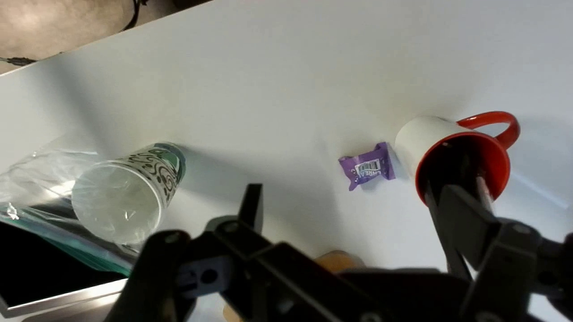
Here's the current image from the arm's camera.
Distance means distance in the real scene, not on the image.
how far between the spot at (130, 102) and the spot at (335, 177)
=> 280 mm
Is the spot at (8, 201) at a shallower depth than the spot at (145, 65)?
=> Yes
Please report how much more distance separates the camera from the spot at (130, 102) than from the spot at (202, 277).
=> 302 mm
How much distance separates the camera from the purple candy at pixel (368, 167)?
=> 409 mm
The spot at (335, 177) is how far from the camera?
=> 439 mm
Tell me which of the spot at (262, 252) and the spot at (468, 123) is more distant from the lens.
=> The spot at (468, 123)
Give the 3D distance separating the spot at (468, 123) and the purple candy at pixel (368, 167).
=> 124 mm
